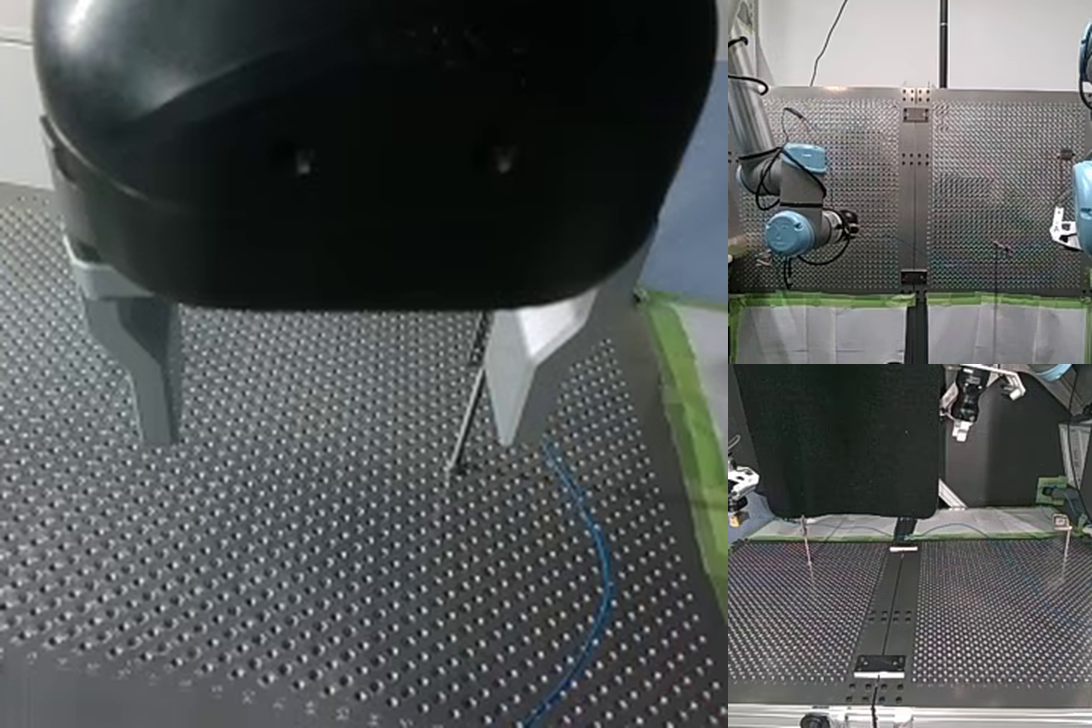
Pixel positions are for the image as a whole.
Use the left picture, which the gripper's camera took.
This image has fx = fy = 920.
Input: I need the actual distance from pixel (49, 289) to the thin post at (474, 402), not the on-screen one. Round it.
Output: about 45 centimeters
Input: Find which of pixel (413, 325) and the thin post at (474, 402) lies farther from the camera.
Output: pixel (413, 325)
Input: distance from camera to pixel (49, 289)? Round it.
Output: about 92 centimeters
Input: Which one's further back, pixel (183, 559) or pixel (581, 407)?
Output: pixel (581, 407)
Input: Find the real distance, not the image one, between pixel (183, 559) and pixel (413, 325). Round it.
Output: about 41 centimeters
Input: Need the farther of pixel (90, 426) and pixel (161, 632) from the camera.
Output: pixel (90, 426)
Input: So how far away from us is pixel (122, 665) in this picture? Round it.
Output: about 57 centimeters
